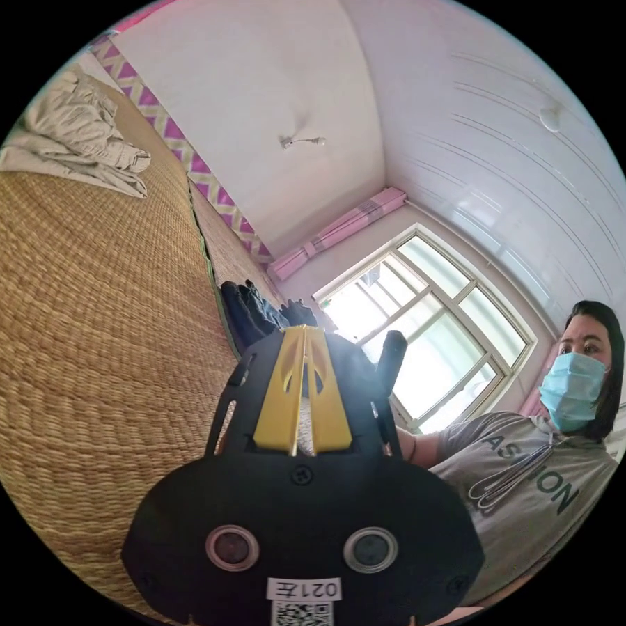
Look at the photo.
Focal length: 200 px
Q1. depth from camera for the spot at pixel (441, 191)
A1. 1.922 meters, roughly.

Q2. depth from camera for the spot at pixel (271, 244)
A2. 2.591 meters, roughly.

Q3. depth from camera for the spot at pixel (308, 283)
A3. 2.590 meters, roughly.

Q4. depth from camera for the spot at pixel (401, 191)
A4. 2.487 meters, roughly.

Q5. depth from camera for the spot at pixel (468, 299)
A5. 2.077 meters, roughly.

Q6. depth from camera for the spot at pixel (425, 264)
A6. 2.414 meters, roughly.

